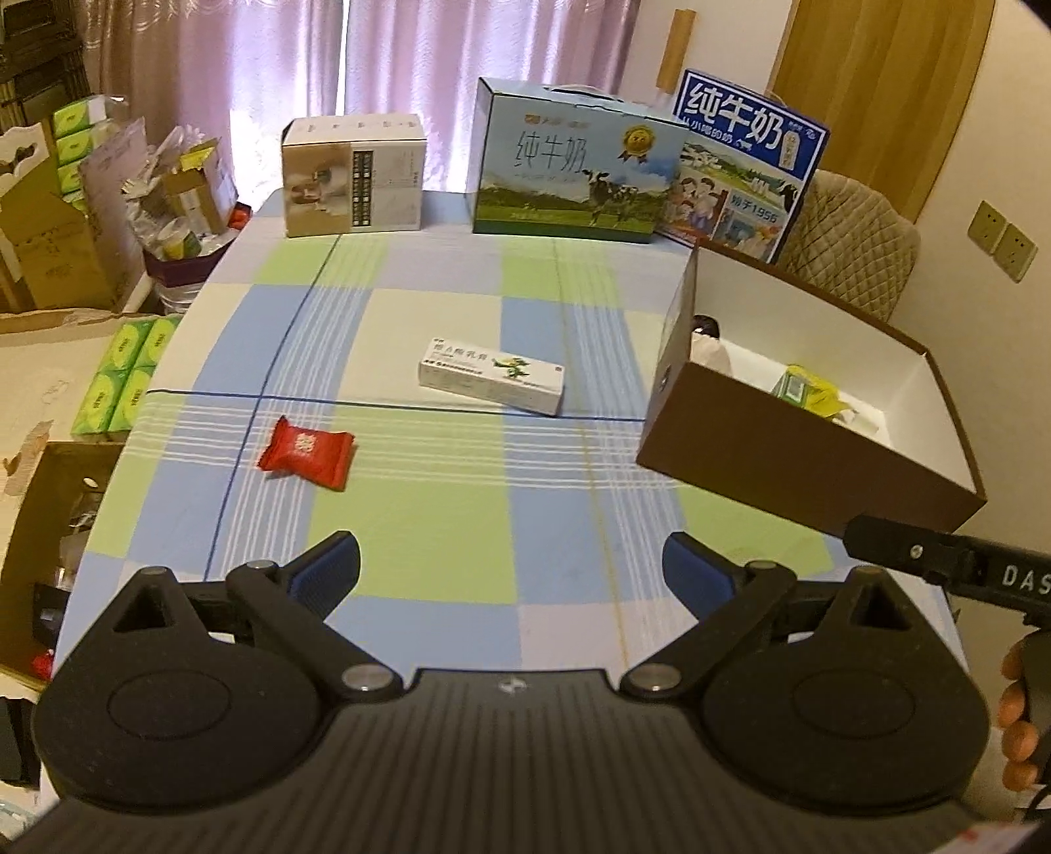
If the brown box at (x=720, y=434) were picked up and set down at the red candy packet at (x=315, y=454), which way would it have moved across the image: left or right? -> left
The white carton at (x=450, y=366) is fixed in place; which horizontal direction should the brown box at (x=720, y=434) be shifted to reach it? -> left
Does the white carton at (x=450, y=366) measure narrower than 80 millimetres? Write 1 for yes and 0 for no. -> 1
